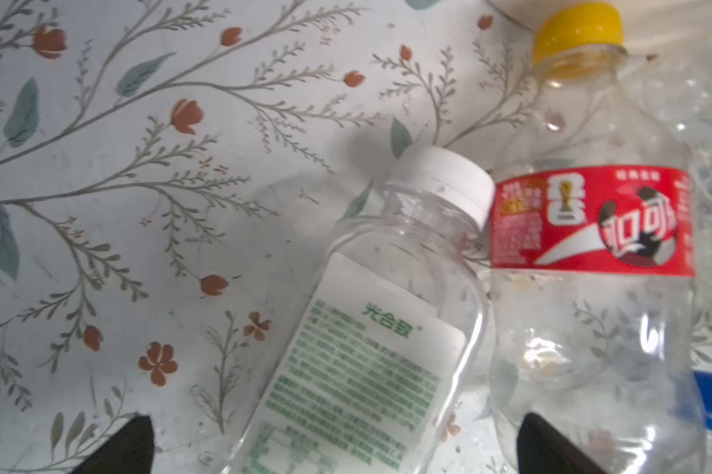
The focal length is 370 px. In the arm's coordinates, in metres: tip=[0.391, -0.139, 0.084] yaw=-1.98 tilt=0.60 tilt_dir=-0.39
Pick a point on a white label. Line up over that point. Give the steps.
White label: at (356, 394)
Spot straight below the gripper: (331, 401)
Offset right in the image ≈ 0.009 m
Offset up in the image ≈ 0.002 m
Image right, in the arm's axes = (cos(yaw), sin(yaw)) = (cos(-1.98), sin(-1.98)) = (-0.398, -0.917)
Image up, in the arm's axes = (-sin(yaw), cos(yaw)) = (0.917, -0.398)
Move = offset right * image right + offset up * image up = 0.009 * (-0.398, -0.917) + 0.002 * (0.917, -0.398) = (-0.002, -0.009) m
Target = tip + move = (0.391, -0.139) + (-0.002, -0.009) = (0.389, -0.148) m
Length of the move = sqrt((-0.002)^2 + (-0.009)^2) = 0.009 m
Lined up already (within 0.02 m)? 0.009 < 0.02, so yes
